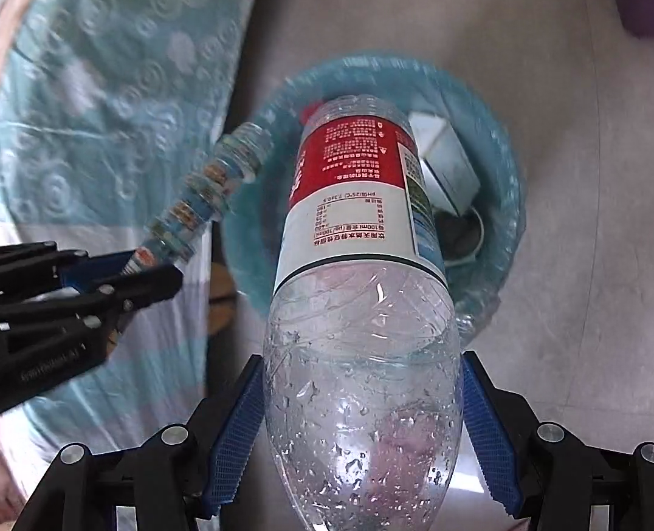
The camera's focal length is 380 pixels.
Can you tell if the bin at (504, 214) is closer to the camera than the spot at (338, 286)? no
Can you estimate how far the spot at (338, 286) is from the bin at (504, 214)? Tell me briefly. 167 mm or so.
the spot at (86, 367) or the spot at (270, 39) nearer to camera
Answer in a sentence. Pretty sure it's the spot at (86, 367).
how much further back is the spot at (86, 146) compared to the spot at (169, 449)
Answer in a sentence. Depth difference is 267 mm.
Let me check the distance from the spot at (169, 449) to the spot at (86, 146). Tell me briefly. Estimated: 396 mm.
Estimate how far from the lens the spot at (346, 497) is. Tell me briefly. 78 mm or so.
Estimate the camera's range to the spot at (223, 87). Answer in a sentence. It's roughly 498 mm from the lens.
